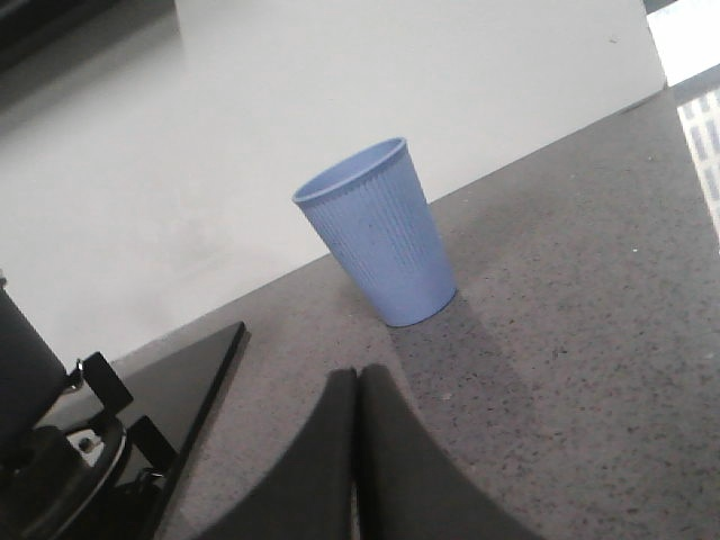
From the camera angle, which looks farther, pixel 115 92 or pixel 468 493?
pixel 115 92

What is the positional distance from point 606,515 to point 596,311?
125 mm

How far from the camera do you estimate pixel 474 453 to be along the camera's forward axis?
0.237m

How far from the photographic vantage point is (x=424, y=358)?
323 millimetres

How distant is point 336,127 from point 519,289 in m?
0.304

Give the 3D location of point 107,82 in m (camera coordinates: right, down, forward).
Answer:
(-0.245, -0.171, 0.550)

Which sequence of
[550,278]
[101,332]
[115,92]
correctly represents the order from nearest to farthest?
[550,278], [115,92], [101,332]

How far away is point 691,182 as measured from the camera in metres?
0.364

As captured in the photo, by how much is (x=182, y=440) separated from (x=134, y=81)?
36.2cm

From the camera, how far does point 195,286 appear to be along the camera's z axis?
2.066 ft

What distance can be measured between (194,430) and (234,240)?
0.900 feet

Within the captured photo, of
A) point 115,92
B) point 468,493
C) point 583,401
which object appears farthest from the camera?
point 115,92

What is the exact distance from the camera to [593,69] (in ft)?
1.827

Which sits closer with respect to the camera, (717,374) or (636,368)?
(717,374)

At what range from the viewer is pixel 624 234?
1.124 ft

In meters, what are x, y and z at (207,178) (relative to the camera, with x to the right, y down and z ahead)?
(-0.158, -0.083, 0.587)

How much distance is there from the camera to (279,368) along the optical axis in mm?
410

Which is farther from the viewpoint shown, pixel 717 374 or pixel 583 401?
pixel 583 401

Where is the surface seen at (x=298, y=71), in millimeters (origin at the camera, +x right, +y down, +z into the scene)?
(-58, -185, 554)

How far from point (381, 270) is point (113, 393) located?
0.247 meters

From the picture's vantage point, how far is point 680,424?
0.201 metres

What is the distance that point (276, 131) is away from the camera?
1.881 ft

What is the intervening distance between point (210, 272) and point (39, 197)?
190mm
